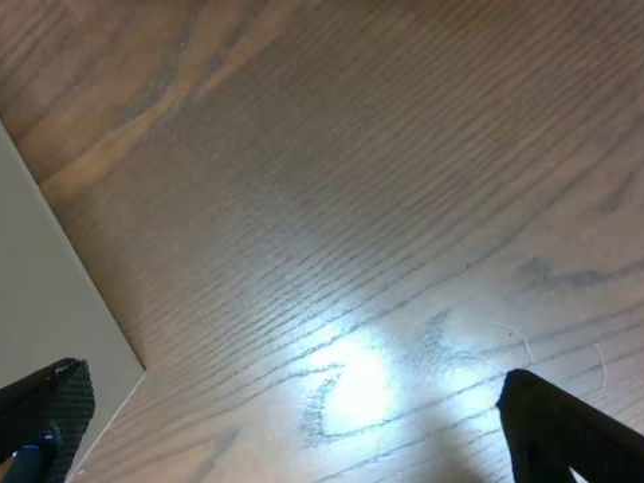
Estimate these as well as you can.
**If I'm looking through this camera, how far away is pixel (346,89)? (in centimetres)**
That's 23.1 centimetres.

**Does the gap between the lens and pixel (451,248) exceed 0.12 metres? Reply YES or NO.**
YES

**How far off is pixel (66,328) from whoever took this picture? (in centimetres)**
Pixel (66,328) sits about 21.9 centimetres away.

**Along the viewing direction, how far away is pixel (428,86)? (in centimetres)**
Roughly 23.0 centimetres.

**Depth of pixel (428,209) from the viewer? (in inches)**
About 9.8 inches.

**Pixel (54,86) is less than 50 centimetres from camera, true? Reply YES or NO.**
YES

